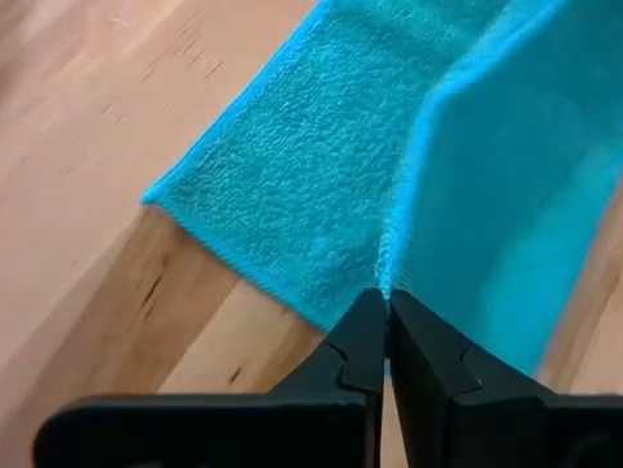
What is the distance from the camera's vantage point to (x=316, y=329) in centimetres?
16.5

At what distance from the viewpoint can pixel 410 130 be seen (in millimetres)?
181

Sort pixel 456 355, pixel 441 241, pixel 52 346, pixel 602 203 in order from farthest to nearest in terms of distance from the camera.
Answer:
pixel 602 203, pixel 441 241, pixel 52 346, pixel 456 355

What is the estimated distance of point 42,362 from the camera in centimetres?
15.1

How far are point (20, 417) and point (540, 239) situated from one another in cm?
21.2

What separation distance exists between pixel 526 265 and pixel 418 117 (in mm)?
82

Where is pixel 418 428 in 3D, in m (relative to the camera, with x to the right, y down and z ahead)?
(0.019, 0.035, 0.073)

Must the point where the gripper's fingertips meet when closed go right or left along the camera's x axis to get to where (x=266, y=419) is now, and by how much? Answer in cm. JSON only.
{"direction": "left", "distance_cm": 2.5}

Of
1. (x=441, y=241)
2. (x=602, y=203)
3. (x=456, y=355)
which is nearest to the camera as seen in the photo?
(x=456, y=355)

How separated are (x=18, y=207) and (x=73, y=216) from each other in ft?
0.058

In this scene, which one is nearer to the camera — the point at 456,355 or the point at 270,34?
the point at 456,355

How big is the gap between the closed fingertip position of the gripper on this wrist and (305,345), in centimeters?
6.5

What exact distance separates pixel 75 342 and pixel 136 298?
0.024 m

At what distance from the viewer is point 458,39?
193 millimetres

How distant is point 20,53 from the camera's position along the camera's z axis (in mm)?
168

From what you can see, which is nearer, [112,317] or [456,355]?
[456,355]

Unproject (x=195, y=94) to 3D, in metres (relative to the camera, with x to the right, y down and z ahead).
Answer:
(-0.046, -0.056, 0.175)

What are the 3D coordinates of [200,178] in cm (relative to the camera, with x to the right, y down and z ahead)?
(-4.3, -2.1, 16.9)

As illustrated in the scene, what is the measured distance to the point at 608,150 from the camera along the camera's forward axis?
7.83 inches

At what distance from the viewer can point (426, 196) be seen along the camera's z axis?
0.175m

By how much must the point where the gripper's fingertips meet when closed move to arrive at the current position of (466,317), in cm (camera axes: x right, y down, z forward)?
(4.4, 1.5, 6.1)

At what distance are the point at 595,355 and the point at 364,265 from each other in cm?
11.8

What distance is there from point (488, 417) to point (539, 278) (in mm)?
157

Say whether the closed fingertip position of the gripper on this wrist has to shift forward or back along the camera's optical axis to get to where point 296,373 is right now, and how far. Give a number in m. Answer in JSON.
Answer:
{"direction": "back", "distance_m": 0.044}

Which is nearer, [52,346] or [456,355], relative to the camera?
[456,355]

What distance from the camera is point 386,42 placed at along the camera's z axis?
0.189 meters

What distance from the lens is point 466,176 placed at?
180 mm
